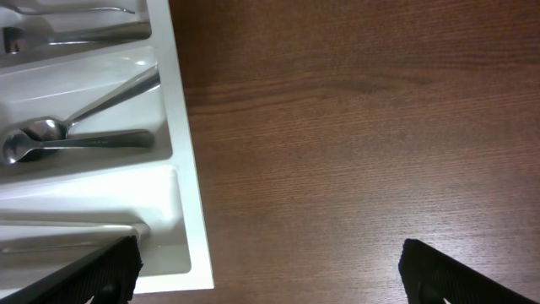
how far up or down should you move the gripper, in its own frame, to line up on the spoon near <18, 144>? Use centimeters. down by 4.6 cm
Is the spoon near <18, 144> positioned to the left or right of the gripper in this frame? left
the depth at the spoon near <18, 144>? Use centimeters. approximately 29.8 cm
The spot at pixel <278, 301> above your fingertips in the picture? no
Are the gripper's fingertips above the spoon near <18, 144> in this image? no
